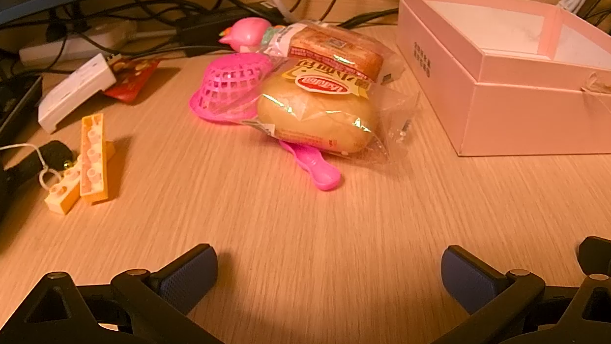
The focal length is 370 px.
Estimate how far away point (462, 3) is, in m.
0.34
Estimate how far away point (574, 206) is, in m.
0.18
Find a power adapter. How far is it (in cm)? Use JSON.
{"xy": [201, 27], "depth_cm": 33.9}
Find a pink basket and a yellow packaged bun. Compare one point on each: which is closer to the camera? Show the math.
Pink basket: pixel (231, 77), depth ≈ 24.2 cm
Yellow packaged bun: pixel (321, 109), depth ≈ 19.0 cm
Comparison: 19.0 < 24.2
Answer: yellow packaged bun
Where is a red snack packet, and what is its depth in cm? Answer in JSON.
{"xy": [132, 74], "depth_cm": 28.4}
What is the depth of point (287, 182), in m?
0.20
